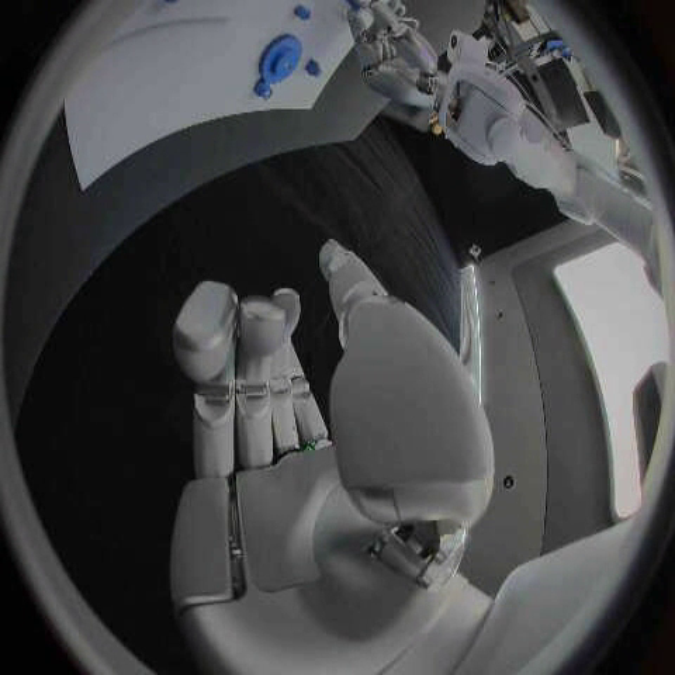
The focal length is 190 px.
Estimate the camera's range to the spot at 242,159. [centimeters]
25.9 centimeters
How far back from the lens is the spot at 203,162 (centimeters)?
19.1 centimeters
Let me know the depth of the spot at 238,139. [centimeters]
21.2 centimeters
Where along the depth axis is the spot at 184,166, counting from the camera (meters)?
0.167 meters
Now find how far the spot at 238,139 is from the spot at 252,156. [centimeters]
6.7 centimeters
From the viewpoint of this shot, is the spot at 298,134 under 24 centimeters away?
No
